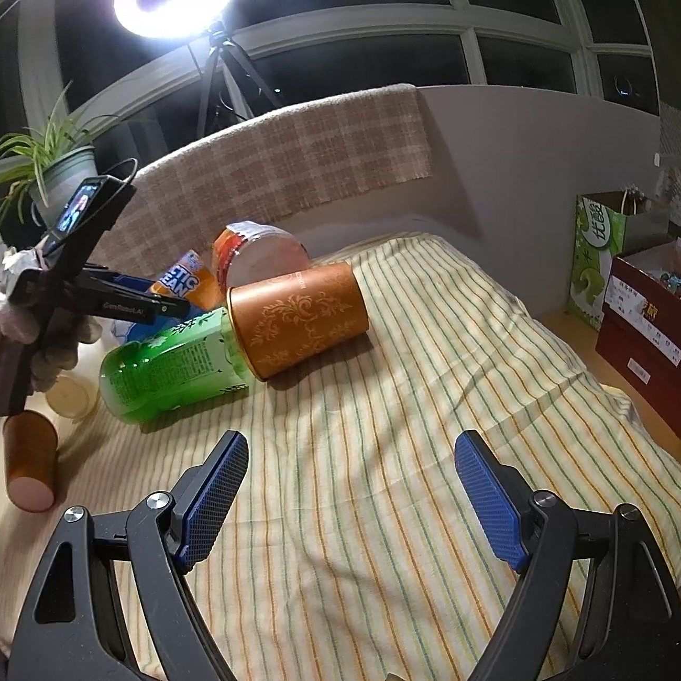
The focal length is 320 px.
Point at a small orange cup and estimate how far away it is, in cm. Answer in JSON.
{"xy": [289, 318], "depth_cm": 19.5}
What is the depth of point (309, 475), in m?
0.16
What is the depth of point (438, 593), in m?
0.10
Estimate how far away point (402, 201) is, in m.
0.38
